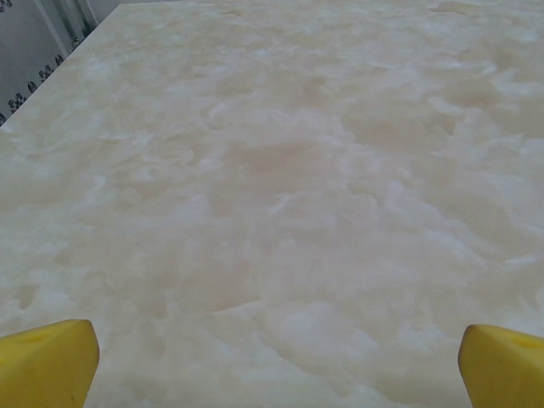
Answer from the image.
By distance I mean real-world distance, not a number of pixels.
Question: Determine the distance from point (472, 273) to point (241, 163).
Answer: ~13.9 cm

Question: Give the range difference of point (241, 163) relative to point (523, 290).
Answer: by 7.3 cm

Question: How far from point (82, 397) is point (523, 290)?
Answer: Best guess: 16.9 cm.

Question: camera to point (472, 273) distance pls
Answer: Roughly 16.3 cm.

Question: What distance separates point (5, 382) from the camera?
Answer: It's roughly 6.5 cm from the lens.

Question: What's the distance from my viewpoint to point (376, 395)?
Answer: Close to 13.5 cm.

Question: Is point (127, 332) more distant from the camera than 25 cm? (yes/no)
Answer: no

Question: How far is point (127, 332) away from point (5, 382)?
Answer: Around 10.1 cm.

